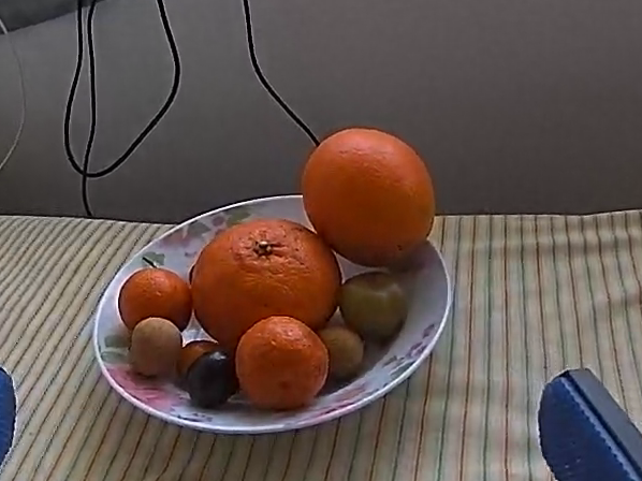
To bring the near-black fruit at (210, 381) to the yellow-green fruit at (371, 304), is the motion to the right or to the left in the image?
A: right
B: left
A
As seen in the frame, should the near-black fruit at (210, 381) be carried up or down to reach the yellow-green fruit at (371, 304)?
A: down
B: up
B
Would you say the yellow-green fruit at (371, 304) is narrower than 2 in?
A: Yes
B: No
A
